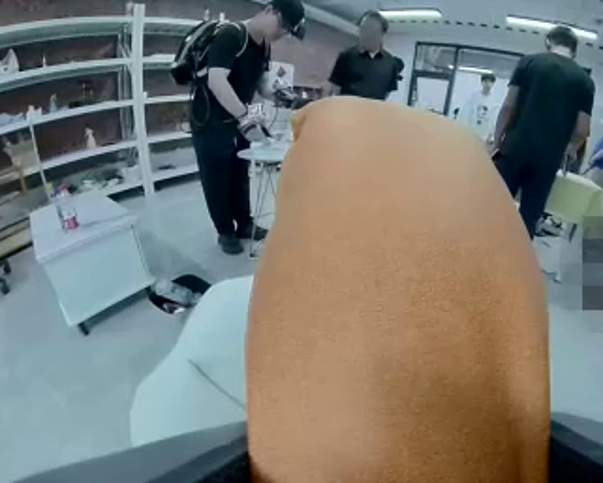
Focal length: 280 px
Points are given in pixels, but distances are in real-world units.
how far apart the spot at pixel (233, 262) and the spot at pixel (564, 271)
7.5 feet.
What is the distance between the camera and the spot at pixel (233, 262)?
6.2 feet.
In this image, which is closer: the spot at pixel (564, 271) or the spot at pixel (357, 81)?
The spot at pixel (564, 271).
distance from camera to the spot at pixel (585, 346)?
3.0 feet.
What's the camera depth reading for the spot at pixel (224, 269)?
5.9 feet.
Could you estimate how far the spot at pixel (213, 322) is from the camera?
1.9 feet.
